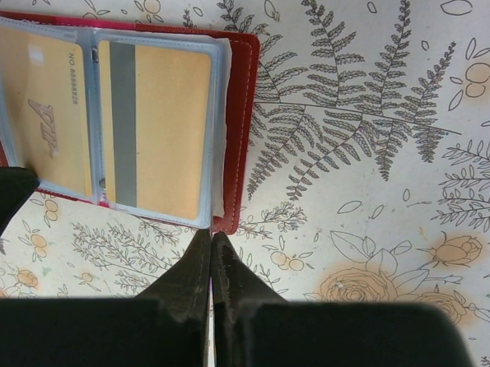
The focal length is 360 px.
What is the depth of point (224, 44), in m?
0.150
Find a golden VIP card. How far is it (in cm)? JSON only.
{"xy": [39, 60], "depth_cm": 17.4}
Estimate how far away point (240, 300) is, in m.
0.078
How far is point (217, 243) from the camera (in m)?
0.126
